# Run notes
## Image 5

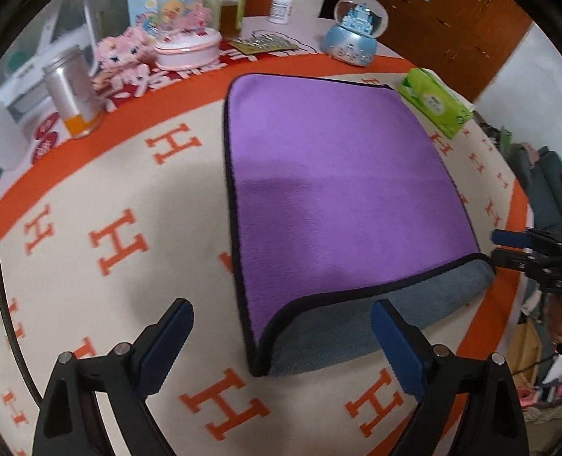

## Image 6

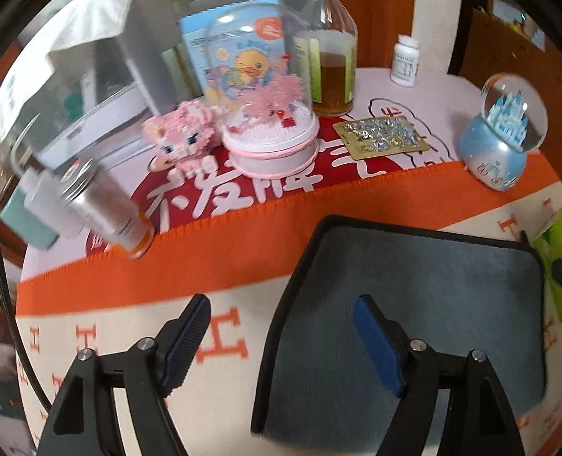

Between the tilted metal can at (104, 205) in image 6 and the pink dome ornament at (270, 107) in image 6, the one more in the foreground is the tilted metal can.
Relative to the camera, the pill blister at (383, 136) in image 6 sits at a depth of 25.9 cm.
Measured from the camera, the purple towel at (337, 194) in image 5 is 19.9 cm away.
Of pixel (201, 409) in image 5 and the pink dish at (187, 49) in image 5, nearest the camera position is pixel (201, 409) in image 5.
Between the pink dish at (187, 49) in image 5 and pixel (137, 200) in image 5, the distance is 23.1 cm.
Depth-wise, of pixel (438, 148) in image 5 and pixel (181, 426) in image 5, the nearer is pixel (181, 426) in image 5.
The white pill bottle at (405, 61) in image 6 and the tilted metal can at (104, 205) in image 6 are 48.6 cm apart.
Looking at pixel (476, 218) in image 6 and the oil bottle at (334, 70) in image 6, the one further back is the oil bottle at (334, 70) in image 6.
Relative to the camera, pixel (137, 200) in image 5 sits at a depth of 16.9 cm.
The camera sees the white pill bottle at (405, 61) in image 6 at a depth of 28.9 cm.
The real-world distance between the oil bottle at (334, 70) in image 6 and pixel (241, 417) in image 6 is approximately 35.8 cm.
